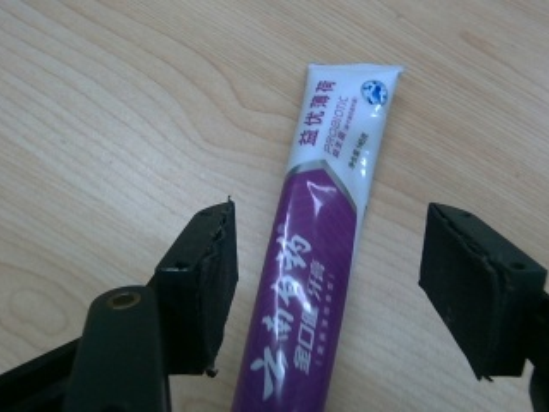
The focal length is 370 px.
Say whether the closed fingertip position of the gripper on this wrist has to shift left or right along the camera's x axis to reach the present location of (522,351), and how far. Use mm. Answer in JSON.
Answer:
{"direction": "right", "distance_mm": 32}

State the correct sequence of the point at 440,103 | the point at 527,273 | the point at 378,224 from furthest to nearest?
the point at 440,103
the point at 378,224
the point at 527,273

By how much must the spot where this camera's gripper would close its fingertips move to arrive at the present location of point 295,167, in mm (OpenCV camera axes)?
(-7, -24, 38)

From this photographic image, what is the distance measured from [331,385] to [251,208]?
7.9 cm

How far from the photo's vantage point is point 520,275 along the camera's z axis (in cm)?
6.5

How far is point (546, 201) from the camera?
168mm

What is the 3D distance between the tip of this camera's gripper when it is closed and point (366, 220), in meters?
0.058

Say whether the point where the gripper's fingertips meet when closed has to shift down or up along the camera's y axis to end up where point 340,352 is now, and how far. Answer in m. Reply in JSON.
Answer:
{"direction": "down", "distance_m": 0.050}

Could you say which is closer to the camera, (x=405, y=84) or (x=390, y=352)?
(x=390, y=352)

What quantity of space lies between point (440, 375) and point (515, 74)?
159mm

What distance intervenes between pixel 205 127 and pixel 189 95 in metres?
0.019

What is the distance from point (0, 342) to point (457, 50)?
24.8 cm

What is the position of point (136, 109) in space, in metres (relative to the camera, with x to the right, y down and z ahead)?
(-0.064, -0.045, 0.178)

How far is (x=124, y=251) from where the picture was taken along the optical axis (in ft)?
0.514

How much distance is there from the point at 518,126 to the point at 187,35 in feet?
0.575

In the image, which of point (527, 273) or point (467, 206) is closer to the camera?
point (527, 273)

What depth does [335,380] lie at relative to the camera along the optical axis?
0.143m

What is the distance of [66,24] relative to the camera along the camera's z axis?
0.194 metres

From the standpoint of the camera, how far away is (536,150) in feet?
0.581

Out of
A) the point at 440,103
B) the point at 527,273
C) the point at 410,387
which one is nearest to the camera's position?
the point at 527,273

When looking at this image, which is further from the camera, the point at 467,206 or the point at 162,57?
the point at 162,57

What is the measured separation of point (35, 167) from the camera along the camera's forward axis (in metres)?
0.168

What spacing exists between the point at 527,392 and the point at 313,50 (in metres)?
0.182

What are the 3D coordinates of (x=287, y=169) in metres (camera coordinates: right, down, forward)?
(0.006, -0.015, 0.154)

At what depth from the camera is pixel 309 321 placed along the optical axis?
0.424ft

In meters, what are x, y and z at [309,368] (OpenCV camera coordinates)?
(0.012, 0.055, 0.125)

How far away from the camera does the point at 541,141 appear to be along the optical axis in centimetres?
17.9
